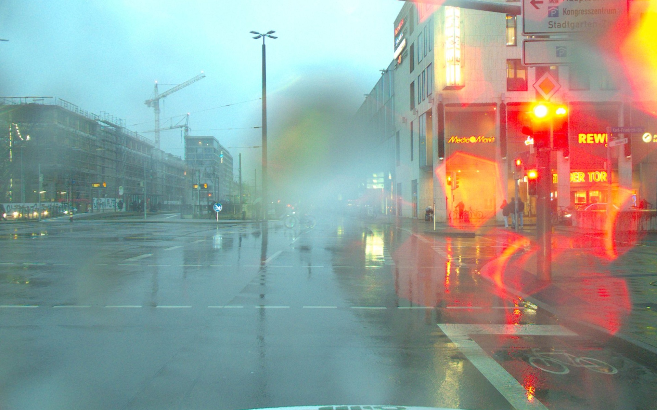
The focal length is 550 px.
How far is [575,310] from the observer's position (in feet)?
25.5

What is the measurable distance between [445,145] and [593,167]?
1457 cm

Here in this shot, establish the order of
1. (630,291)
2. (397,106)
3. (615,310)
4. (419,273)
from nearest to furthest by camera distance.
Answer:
(615,310), (630,291), (419,273), (397,106)

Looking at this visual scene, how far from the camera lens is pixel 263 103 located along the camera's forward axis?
4563 cm

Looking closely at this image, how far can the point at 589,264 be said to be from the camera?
12.8 meters

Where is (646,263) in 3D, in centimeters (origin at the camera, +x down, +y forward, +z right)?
(137, 1285, 726)

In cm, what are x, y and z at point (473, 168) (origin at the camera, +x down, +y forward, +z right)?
(-278, 4905, 1240)

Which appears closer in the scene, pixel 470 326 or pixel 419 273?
pixel 470 326

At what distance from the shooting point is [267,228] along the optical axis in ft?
148

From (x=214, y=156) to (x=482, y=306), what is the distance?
108 feet

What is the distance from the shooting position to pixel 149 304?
7854mm

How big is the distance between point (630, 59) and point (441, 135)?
34.8m

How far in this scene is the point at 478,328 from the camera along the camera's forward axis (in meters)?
6.76

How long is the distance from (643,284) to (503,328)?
4.51m

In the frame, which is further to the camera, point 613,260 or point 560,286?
point 613,260

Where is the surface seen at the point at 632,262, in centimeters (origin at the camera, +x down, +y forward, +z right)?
(135, 1278, 692)

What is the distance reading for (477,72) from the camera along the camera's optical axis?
35.8 feet

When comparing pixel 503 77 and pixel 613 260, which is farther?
pixel 613 260

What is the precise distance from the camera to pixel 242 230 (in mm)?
39426

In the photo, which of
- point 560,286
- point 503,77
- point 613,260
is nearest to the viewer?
point 560,286

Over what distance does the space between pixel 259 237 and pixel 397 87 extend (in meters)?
26.2

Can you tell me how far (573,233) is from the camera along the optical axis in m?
23.7

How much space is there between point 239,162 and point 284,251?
24.0 metres
